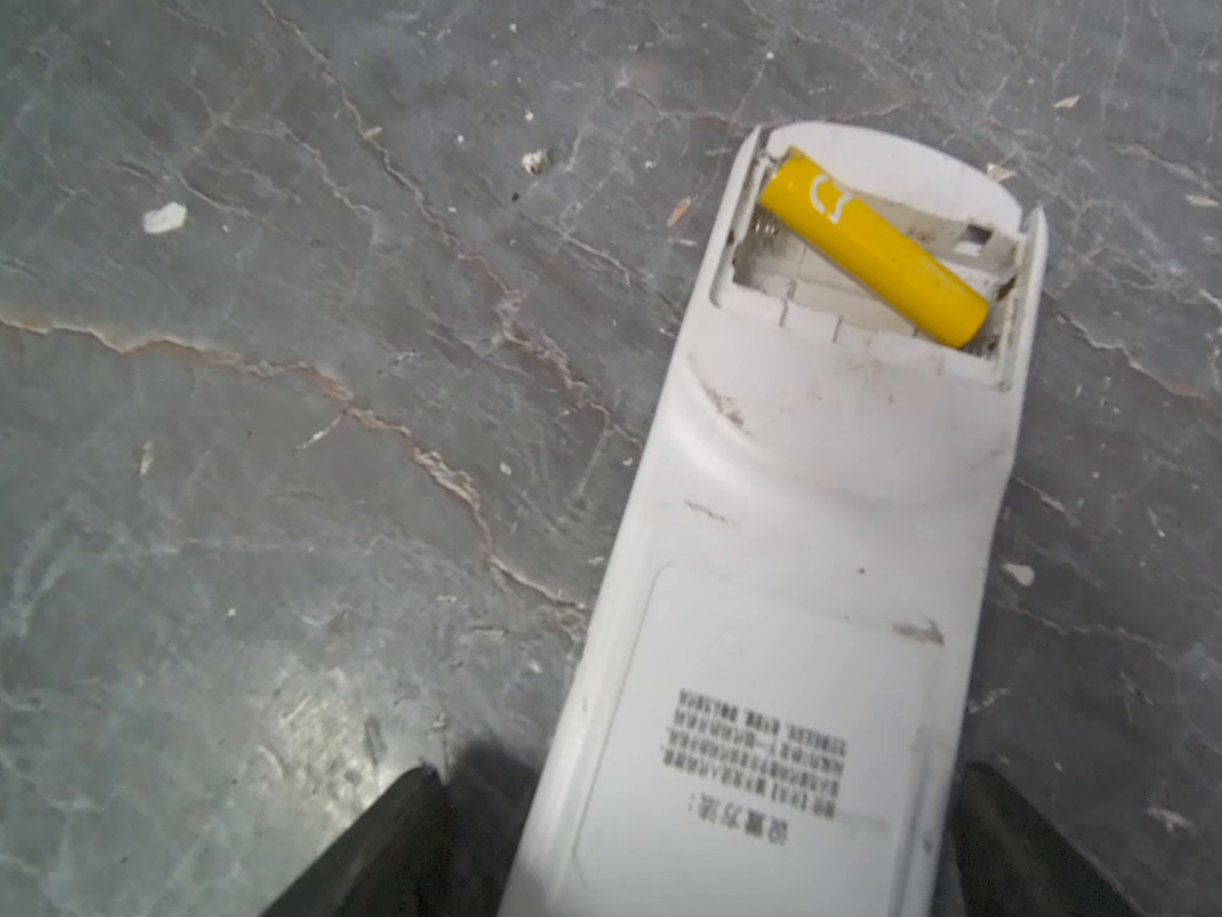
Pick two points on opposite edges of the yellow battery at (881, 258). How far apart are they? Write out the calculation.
Real size: about 4.2 cm
Edges: (775, 173), (975, 333)
Apparent size = sqrt((975 - 775)^2 + (333 - 173)^2) = 256 px
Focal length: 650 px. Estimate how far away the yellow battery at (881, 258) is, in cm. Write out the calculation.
Distance from the camera = focal length * real size / apparent size = 650 * 4.2 / 256 = 10.7 cm
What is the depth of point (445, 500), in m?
0.114
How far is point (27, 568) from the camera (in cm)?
10.9
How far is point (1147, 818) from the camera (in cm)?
10.3
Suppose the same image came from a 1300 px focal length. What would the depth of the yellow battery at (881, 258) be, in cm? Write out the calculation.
Distance from the camera = focal length * real size / apparent size = 1300 * 4.2 / 256 = 21.3 cm
